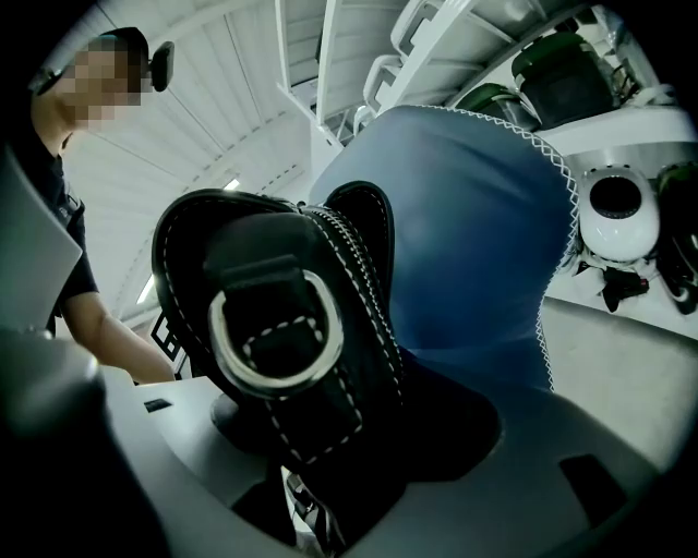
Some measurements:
- depth of point x=406, y=146: 0.169 m
- depth of point x=272, y=180: 3.432 m
- depth of point x=423, y=150: 0.156 m
